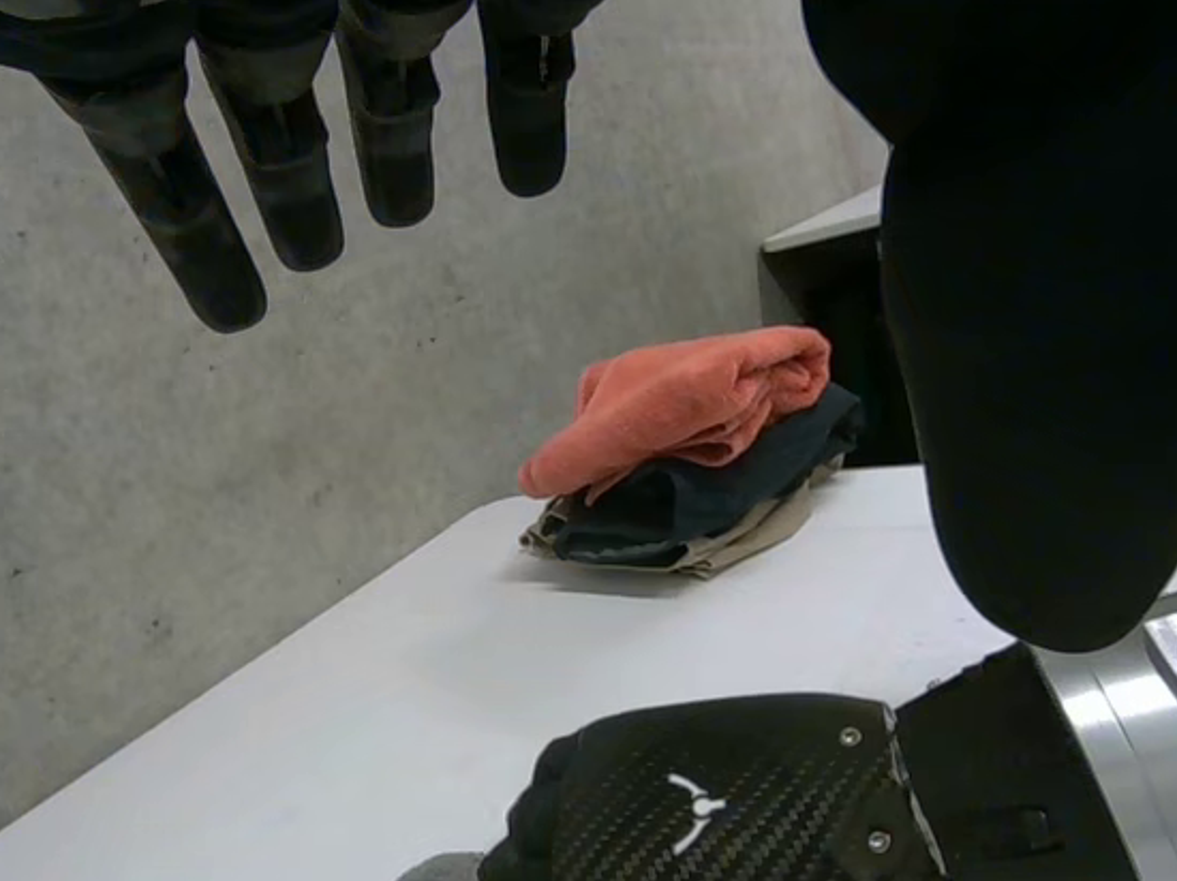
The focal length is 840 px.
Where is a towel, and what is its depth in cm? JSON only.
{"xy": [692, 400], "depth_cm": 58.2}
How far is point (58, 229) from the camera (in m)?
0.67
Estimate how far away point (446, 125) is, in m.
1.03
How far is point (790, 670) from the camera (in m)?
0.50
